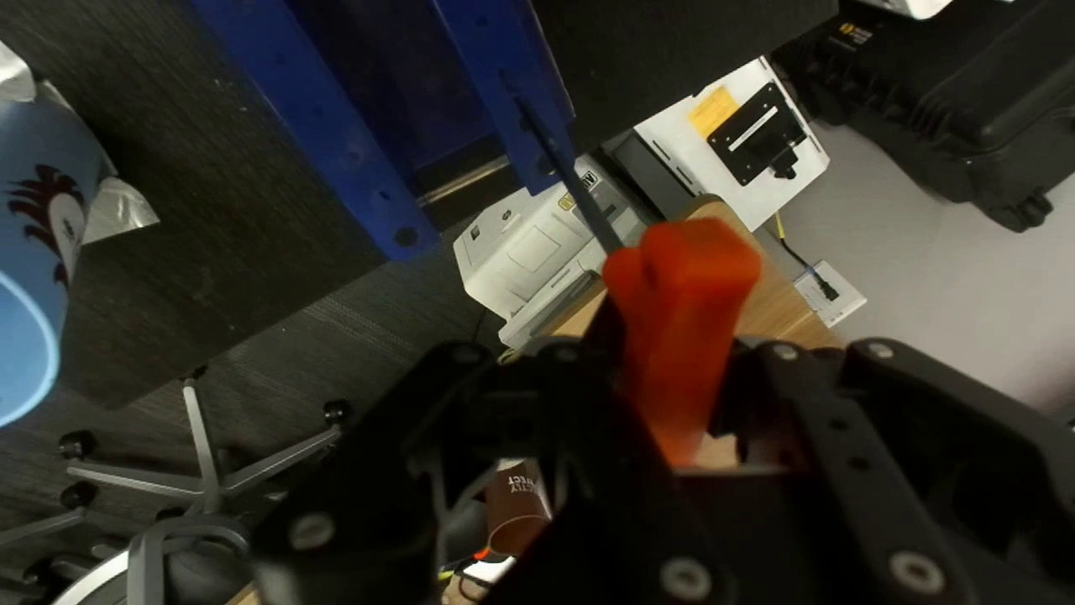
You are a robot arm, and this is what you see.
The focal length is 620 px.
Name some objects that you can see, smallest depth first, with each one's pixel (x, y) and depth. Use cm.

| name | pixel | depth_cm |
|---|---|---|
| blue metal bracket | [265, 38] | 21.0 |
| blue metal bracket | [502, 49] | 23.3 |
| light blue cup | [50, 162] | 24.2 |
| brown paper cup | [517, 512] | 82.6 |
| white box | [670, 134] | 107.1 |
| white printer | [742, 139] | 109.8 |
| office chair | [193, 559] | 122.2 |
| white power outlet | [849, 299] | 126.8 |
| white printer | [525, 258] | 136.9 |
| office chair | [206, 492] | 159.8 |
| office chair | [42, 581] | 182.7 |

